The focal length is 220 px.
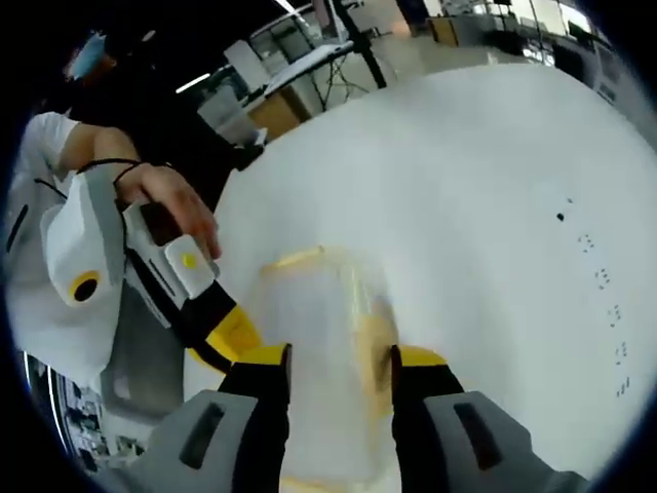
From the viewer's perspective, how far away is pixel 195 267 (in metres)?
0.093

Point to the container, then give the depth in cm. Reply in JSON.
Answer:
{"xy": [317, 307], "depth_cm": 21.9}

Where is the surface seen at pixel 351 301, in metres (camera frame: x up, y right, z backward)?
(-0.049, 0.013, -0.205)

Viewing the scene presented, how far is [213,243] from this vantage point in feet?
0.421

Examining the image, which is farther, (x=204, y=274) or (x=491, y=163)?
(x=491, y=163)

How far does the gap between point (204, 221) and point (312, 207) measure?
0.617ft

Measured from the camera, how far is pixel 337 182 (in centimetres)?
30.5

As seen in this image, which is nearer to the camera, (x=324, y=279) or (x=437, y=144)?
(x=324, y=279)

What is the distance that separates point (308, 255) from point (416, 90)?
1.416 feet

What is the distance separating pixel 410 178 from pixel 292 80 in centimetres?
44.0

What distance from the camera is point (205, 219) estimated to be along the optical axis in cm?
12.7

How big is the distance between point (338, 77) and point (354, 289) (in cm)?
92.4

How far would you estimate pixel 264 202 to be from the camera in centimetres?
37.4

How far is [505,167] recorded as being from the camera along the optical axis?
190 mm

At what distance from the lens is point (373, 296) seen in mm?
198

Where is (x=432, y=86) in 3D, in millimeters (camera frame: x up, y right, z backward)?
(369, 214, -354)

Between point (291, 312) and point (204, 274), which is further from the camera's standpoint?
point (291, 312)

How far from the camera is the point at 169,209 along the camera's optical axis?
10.1 cm
